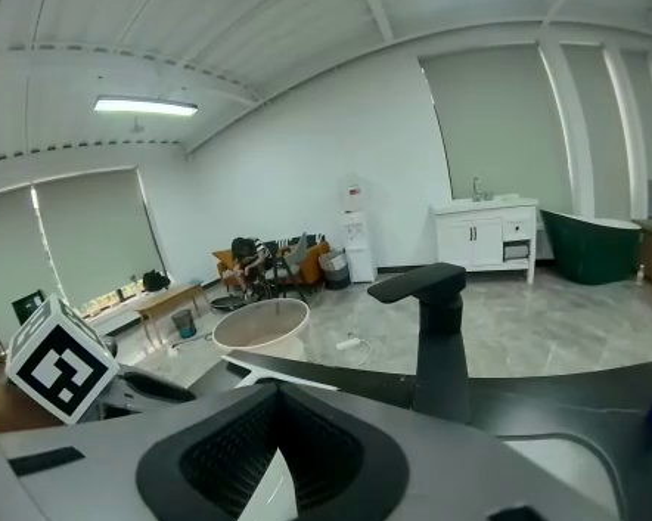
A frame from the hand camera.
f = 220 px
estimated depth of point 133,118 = 1.95 m.
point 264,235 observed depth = 3.40 m.
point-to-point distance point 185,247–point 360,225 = 2.99 m.
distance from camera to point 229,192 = 3.40 m.
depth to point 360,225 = 2.53 m.
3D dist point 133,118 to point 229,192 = 1.81 m.
